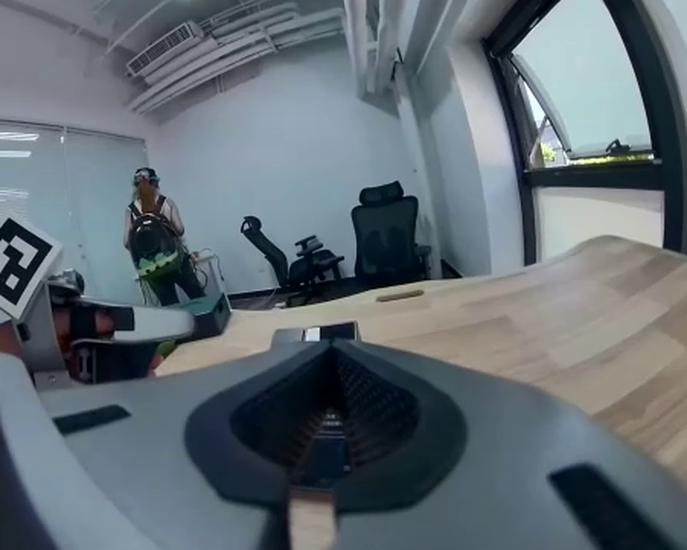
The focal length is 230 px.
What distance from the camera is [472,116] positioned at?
99.0 cm

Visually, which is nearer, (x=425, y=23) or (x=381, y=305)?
(x=381, y=305)

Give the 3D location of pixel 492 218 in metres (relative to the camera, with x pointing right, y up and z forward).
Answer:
(0.862, 0.292, 1.173)

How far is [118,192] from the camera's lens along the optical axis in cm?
173.2

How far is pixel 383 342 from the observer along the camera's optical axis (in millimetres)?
401

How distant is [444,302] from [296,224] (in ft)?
6.856

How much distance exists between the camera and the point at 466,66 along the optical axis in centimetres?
88.2

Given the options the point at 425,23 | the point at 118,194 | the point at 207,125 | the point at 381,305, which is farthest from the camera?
the point at 207,125

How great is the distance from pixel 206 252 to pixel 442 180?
2306mm

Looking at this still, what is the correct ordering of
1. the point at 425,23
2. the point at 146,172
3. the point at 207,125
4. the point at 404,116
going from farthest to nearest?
1. the point at 207,125
2. the point at 404,116
3. the point at 146,172
4. the point at 425,23

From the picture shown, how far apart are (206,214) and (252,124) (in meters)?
1.183

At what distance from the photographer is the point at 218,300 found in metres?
0.582

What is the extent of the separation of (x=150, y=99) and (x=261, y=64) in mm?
1406

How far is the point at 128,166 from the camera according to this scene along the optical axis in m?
1.811

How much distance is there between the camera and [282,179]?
7.198 feet

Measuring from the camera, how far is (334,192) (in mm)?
2197

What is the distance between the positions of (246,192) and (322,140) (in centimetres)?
100.7

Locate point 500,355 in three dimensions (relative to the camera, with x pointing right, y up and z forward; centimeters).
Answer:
(21.7, -12.0, 29.1)

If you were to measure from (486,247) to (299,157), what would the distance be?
6.153ft

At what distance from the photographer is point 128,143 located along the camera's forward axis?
68.64 inches

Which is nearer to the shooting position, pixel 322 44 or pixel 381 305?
pixel 381 305

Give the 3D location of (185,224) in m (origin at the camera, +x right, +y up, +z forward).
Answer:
(-1.984, 0.563, 2.469)

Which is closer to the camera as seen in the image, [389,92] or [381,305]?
[381,305]
